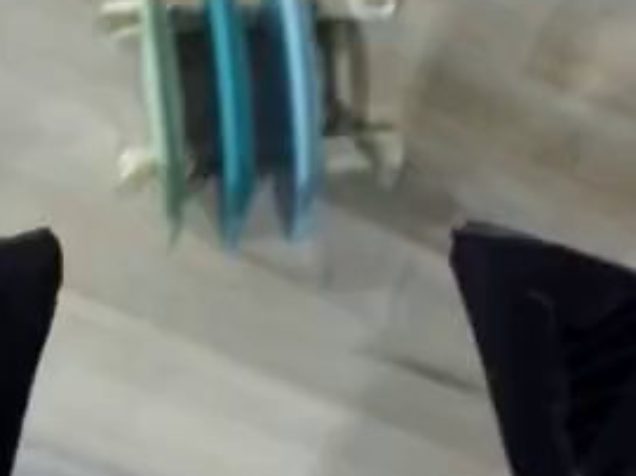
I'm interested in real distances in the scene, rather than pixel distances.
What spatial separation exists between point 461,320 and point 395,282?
3.7 cm

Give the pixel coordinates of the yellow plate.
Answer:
(172, 109)

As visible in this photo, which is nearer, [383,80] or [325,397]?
[383,80]

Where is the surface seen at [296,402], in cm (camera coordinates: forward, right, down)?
(43.3, -1.1, 8.1)

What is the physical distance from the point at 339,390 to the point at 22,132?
0.20 metres

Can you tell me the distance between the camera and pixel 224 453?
0.44 metres

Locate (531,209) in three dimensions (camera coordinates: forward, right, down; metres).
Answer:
(0.408, 0.099, -0.014)

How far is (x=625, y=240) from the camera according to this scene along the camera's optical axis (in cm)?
41.4

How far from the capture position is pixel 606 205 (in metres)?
0.41

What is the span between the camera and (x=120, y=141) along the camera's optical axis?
1.286 feet

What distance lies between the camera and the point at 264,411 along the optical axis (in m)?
0.43

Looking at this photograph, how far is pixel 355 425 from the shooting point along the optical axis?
43.7 cm

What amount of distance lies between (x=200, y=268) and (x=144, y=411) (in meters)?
0.08

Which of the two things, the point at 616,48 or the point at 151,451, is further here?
the point at 151,451

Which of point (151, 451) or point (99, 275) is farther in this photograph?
point (151, 451)

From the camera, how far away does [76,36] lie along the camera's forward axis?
1.239 feet

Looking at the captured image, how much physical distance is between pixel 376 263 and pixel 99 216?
0.13 meters

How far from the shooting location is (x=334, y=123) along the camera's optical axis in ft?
1.27
